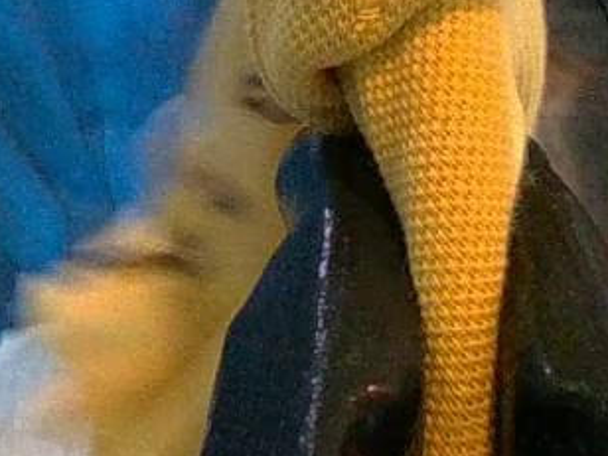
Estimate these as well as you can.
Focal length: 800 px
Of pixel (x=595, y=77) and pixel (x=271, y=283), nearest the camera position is pixel (x=271, y=283).
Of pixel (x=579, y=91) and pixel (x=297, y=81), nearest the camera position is pixel (x=297, y=81).
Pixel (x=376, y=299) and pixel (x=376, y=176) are 0.6 in apart.
